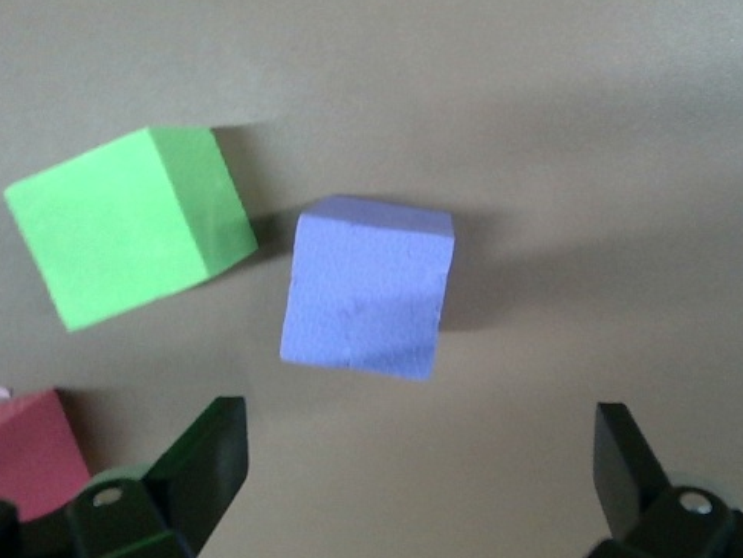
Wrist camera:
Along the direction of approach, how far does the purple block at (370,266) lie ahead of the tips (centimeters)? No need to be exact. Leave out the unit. 6
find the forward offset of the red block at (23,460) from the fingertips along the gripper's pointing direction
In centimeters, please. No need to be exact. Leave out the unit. 9
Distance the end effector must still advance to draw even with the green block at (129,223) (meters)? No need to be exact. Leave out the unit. 0.06
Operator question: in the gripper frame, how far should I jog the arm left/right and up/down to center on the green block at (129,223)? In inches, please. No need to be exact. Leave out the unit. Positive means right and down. (-4, -2)
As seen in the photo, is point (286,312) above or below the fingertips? Above.
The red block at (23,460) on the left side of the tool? Yes.
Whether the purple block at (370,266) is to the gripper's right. No.
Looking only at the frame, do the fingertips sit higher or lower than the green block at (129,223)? Lower.
